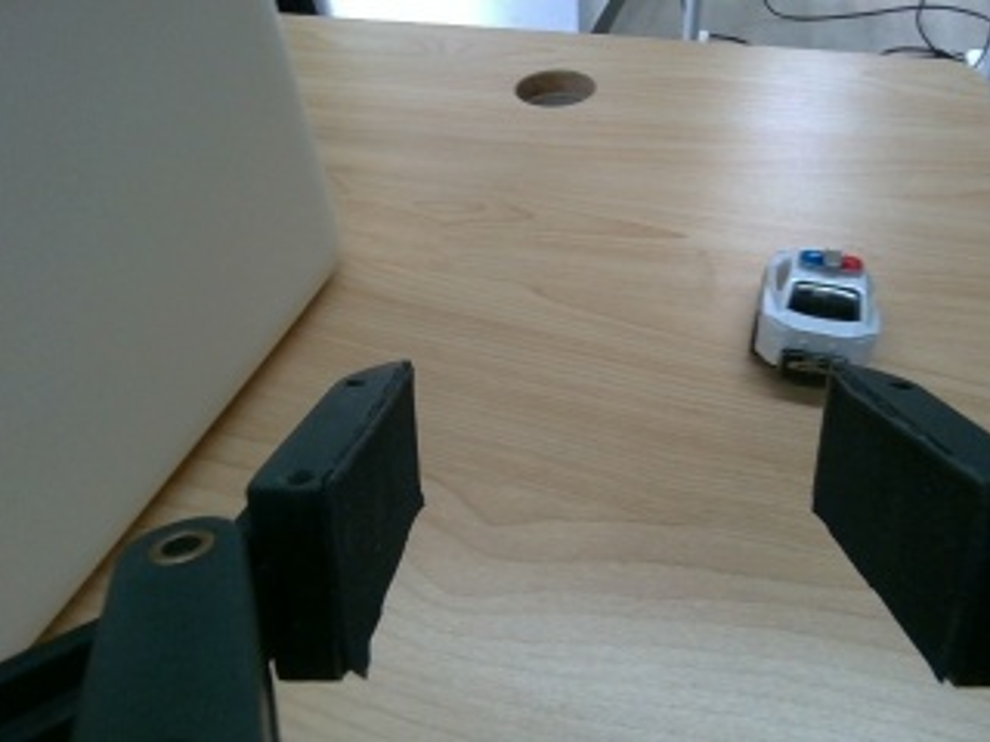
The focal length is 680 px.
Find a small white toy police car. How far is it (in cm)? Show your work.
Location: (818, 313)
Edge pixels: (810, 382), (827, 250)
Size in the image = √((827 − 810)² + (382 − 250)²) = 133 px
Real size ≈ 4.6 cm
Depth = focal length × real size / size in the image = 680 × 4.6 / 133 = 23.5 cm
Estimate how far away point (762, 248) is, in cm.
29.8
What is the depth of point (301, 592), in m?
0.070
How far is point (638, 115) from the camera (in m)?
0.385
